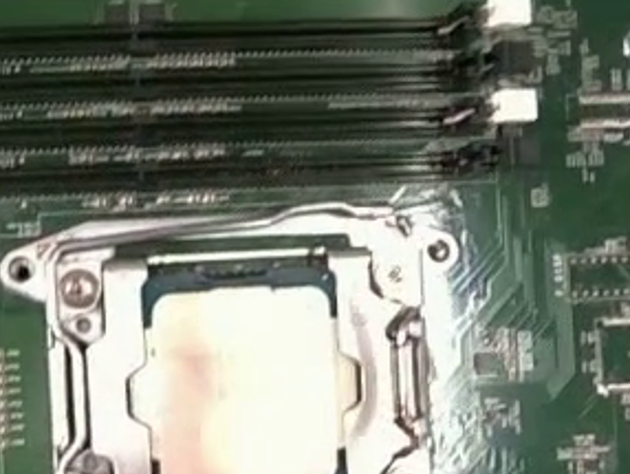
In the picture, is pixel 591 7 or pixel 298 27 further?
pixel 591 7

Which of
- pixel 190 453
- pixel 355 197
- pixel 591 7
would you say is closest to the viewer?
pixel 190 453

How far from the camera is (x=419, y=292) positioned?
0.204 m

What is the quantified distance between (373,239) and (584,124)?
0.060 metres

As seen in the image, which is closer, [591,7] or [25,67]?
[25,67]

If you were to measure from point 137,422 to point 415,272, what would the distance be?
0.071 m

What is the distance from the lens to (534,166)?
0.219m

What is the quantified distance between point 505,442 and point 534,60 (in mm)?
90

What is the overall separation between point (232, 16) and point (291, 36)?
0.014 m

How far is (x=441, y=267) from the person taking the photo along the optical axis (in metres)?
0.210

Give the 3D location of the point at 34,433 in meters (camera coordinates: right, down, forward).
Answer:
(-0.062, 0.043, 0.184)

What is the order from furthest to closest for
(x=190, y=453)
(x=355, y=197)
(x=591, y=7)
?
(x=591, y=7), (x=355, y=197), (x=190, y=453)

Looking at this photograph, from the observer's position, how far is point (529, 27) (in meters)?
0.222

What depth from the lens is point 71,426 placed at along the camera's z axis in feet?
0.600

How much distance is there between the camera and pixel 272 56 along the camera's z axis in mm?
205

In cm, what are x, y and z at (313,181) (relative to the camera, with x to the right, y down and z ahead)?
(-0.1, -1.2, 20.4)

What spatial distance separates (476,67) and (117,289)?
0.303 feet

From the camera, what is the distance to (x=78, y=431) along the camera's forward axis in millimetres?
182

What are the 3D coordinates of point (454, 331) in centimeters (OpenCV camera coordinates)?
(3.2, 2.2, 21.0)

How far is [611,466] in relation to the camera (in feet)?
0.710

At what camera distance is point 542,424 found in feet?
0.700

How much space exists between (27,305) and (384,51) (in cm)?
10.0
